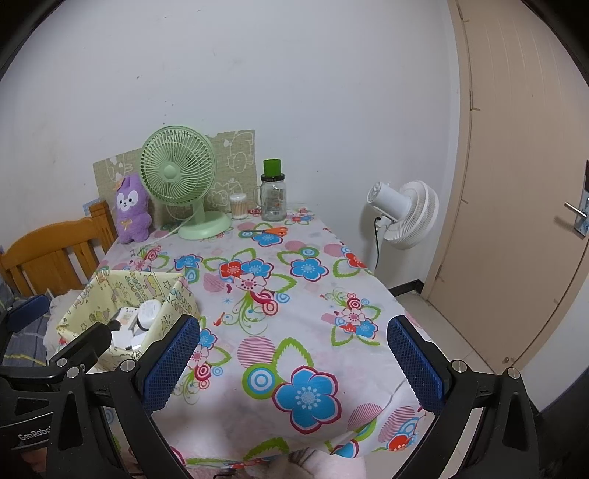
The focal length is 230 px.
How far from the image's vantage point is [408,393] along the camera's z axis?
0.23m

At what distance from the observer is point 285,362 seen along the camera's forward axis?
0.963 feet

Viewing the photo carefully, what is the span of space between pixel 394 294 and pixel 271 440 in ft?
4.48

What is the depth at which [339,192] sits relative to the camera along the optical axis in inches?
34.50

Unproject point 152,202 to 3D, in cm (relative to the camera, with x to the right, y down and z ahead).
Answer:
(-48.9, -17.5, 66.8)

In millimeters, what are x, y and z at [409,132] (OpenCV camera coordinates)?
(525, -535, 815)

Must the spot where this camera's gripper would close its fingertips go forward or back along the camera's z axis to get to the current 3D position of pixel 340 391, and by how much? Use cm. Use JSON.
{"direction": "forward", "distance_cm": 12.1}

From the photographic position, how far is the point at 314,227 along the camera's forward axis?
26.06 inches

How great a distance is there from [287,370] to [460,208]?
1.22 metres

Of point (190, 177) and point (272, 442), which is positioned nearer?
point (272, 442)

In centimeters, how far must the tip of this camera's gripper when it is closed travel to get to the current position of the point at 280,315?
25.3

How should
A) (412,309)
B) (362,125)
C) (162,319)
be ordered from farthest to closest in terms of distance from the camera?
1. (412,309)
2. (362,125)
3. (162,319)

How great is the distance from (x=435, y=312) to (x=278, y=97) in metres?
1.49

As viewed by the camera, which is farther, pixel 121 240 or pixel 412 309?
pixel 412 309

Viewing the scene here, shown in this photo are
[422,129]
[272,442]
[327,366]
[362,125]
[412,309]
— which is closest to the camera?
[272,442]

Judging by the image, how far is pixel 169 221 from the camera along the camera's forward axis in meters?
0.72

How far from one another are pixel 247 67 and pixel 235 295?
2.262 feet

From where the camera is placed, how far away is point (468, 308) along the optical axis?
100.2 centimetres

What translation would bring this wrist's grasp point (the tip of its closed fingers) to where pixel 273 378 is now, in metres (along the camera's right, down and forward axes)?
(-0.027, 0.133, 0.143)

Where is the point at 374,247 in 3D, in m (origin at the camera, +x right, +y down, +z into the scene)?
(0.412, -0.023, 1.087)

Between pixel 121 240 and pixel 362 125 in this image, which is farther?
pixel 362 125

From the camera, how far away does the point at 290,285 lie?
1.440ft

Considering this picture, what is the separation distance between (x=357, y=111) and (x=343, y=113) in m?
0.06

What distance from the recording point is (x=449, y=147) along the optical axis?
0.91 meters

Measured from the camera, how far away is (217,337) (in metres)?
0.33

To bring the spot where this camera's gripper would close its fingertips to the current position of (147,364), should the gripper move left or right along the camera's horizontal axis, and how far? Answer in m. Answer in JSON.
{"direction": "left", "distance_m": 0.056}

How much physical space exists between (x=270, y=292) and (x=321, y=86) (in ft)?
2.31
